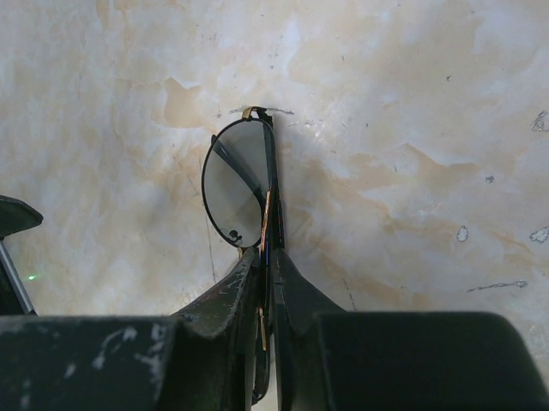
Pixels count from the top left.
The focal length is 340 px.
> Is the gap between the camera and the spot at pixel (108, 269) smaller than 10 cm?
No.
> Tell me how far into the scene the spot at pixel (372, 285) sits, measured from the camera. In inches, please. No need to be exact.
6 in.
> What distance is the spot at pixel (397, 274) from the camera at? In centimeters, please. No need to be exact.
14 cm.
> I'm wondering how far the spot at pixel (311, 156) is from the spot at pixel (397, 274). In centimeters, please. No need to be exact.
7 cm.
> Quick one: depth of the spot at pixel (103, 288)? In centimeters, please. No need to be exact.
25 cm.
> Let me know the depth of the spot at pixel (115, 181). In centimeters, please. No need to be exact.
24 cm.
